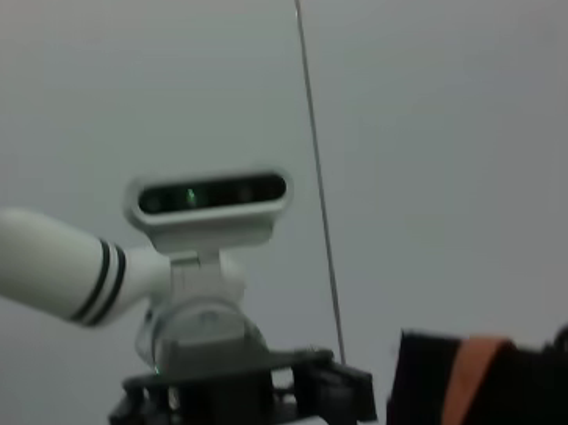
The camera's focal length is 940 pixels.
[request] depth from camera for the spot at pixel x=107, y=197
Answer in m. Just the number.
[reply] 0.799
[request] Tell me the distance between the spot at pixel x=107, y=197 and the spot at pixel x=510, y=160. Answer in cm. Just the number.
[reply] 34.7
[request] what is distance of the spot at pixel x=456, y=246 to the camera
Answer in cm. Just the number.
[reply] 82.2
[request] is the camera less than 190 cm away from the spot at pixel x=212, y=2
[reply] yep
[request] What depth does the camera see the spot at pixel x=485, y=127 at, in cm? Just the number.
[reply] 81.7
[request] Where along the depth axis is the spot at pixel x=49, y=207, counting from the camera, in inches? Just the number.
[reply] 31.3
